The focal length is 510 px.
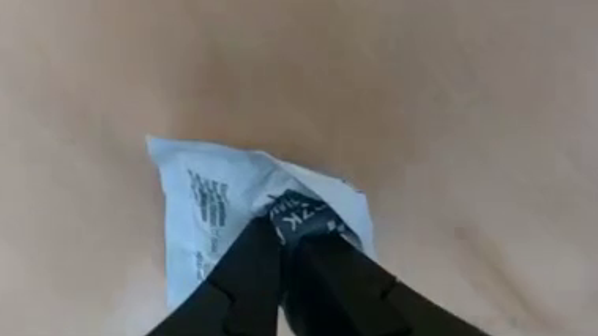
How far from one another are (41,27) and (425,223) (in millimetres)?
76

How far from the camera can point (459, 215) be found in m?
0.099

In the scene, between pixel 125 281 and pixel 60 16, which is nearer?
pixel 60 16

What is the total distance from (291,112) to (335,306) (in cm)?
3.3

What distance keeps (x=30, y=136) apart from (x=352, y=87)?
0.057 metres

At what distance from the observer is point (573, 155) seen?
0.307 feet

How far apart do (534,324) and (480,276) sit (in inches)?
0.72

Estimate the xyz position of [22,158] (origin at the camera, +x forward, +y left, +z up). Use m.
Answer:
(0.089, 0.051, 0.002)

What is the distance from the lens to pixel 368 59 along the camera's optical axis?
3.28 inches

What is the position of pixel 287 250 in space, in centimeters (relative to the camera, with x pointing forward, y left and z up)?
(9.1, 0.2, -1.4)

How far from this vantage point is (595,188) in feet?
0.320

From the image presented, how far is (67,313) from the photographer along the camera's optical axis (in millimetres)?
107

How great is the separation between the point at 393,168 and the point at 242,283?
0.117 feet

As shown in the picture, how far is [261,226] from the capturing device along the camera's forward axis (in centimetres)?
9.6

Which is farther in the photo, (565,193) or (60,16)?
(565,193)

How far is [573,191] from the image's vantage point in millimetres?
98

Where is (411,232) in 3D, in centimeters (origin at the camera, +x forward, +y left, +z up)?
(10.0, -2.0, -1.2)

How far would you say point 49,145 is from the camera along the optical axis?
8.8 centimetres

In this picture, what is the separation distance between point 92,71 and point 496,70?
2.60 inches

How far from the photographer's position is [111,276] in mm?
103
